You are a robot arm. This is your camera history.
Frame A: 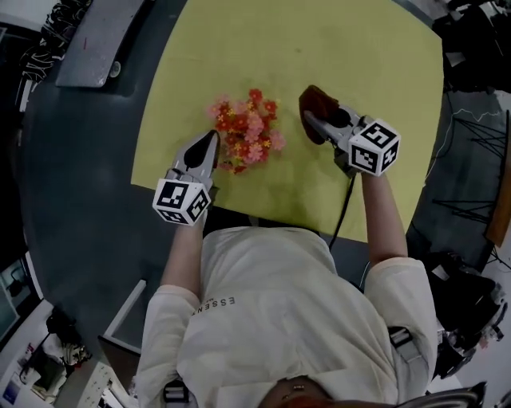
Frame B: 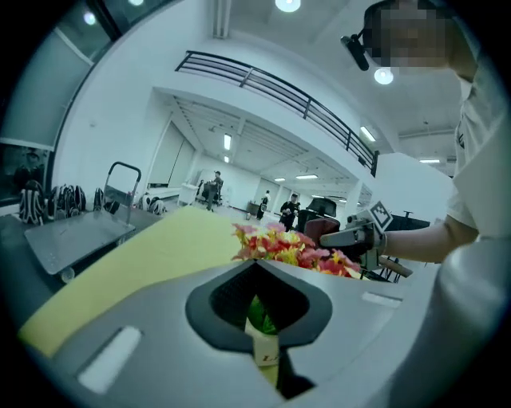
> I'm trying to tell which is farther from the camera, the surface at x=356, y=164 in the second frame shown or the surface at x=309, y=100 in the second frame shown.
The surface at x=356, y=164 in the second frame shown.
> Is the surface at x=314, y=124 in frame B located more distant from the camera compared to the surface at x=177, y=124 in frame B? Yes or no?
No.
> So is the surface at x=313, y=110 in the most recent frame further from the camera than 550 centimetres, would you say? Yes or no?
No.
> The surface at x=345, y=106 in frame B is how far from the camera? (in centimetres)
270 centimetres.
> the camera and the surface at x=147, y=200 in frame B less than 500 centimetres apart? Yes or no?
Yes.
